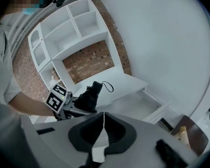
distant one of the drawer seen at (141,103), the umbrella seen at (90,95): the drawer
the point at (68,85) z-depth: 63 cm
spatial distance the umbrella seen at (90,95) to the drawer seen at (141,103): 36 cm
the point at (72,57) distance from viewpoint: 76 cm
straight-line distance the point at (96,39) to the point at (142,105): 83 cm
